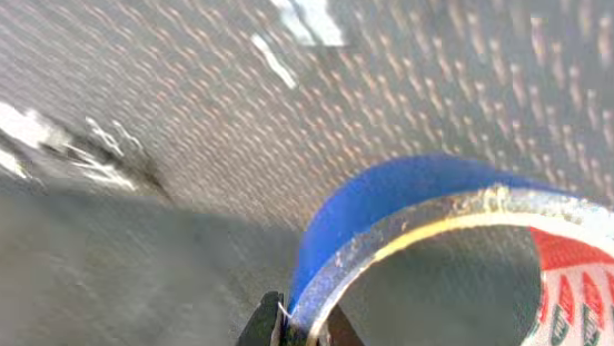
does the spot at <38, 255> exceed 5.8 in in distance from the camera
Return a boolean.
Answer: True
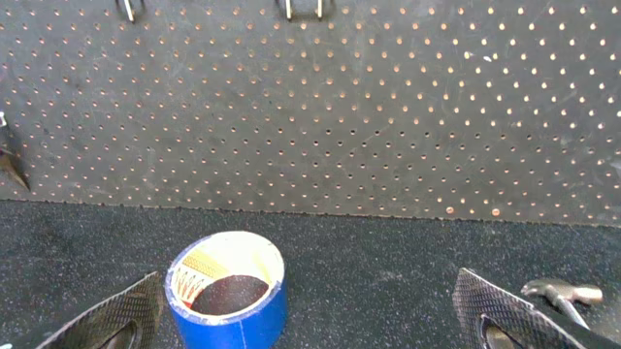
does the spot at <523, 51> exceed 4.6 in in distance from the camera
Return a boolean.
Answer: True
